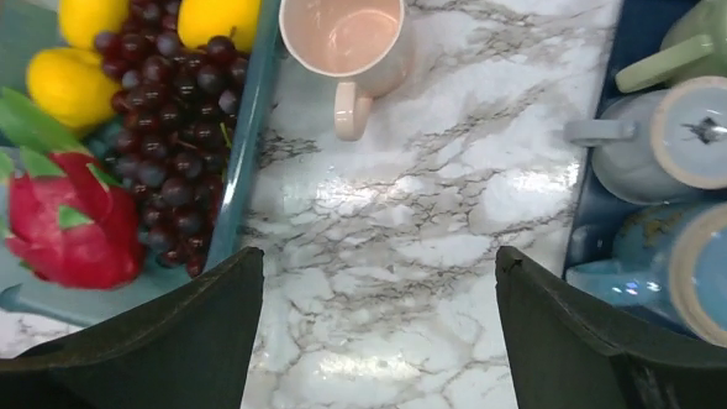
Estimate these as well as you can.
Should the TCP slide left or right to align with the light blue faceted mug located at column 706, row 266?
right
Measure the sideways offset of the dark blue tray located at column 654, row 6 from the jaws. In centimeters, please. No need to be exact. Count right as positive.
21
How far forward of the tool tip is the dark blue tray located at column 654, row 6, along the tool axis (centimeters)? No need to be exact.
27
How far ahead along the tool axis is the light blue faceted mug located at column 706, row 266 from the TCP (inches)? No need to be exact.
2
